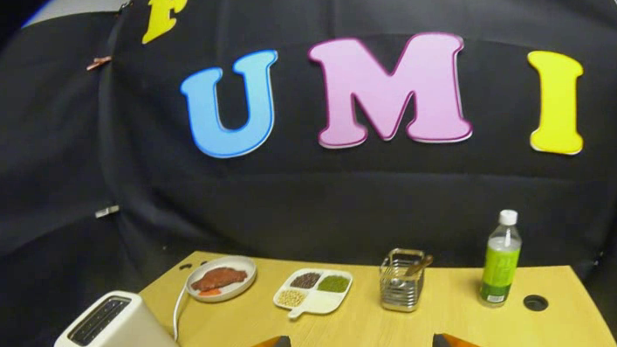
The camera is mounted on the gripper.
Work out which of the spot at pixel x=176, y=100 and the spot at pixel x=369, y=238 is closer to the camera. the spot at pixel x=369, y=238
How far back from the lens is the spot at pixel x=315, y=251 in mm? 811 millimeters
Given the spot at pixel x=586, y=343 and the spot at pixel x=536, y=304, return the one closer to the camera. the spot at pixel x=586, y=343
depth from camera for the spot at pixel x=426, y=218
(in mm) 664 millimeters
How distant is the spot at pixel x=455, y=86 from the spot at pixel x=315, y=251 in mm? 634 millimeters
